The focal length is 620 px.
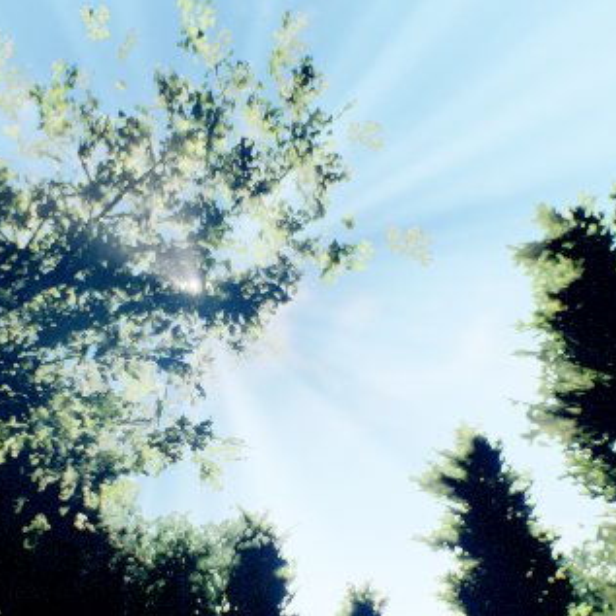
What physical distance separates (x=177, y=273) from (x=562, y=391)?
9492 mm

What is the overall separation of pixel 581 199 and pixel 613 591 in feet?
30.9

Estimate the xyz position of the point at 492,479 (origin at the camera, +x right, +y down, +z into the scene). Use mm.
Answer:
(12156, 11673, 42075)

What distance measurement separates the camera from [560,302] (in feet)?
49.3

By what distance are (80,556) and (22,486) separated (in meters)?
4.48

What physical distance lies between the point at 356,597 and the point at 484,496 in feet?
40.7

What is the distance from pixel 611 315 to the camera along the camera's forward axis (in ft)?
46.6

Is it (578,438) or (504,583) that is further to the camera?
(504,583)

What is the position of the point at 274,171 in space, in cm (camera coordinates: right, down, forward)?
(-72, -254, 1259)

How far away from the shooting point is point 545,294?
1514 cm

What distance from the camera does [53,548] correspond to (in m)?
27.6

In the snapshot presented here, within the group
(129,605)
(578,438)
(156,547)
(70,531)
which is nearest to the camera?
(578,438)

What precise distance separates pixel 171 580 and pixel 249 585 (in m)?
4.68

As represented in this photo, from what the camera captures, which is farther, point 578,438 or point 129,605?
point 129,605

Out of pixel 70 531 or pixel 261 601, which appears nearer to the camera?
pixel 70 531

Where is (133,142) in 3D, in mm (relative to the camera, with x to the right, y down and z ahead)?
(-2873, -2596, 10267)

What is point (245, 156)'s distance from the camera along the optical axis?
1106cm

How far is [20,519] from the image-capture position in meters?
28.4

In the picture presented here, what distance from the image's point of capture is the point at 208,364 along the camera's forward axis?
15.8 meters

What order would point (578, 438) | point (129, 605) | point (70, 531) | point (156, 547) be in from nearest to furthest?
point (578, 438) → point (70, 531) → point (129, 605) → point (156, 547)

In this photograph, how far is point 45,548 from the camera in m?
28.4

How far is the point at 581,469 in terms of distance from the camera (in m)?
15.7

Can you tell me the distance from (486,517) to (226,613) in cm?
1672
